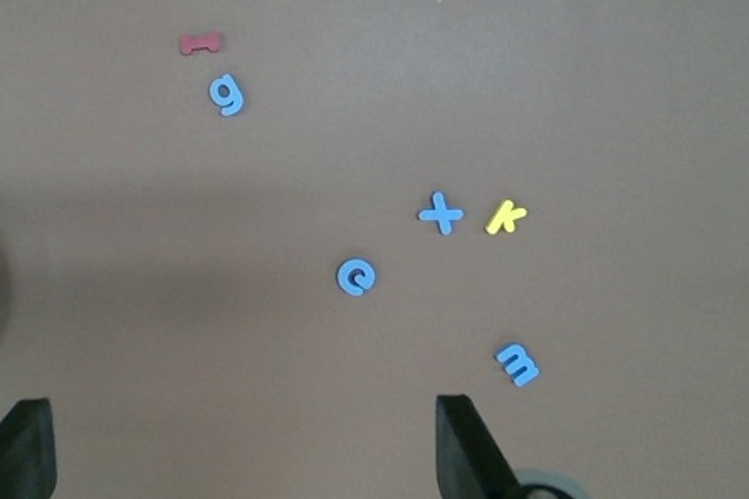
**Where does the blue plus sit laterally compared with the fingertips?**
right 14.7 cm

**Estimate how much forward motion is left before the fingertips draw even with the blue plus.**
40.3 cm

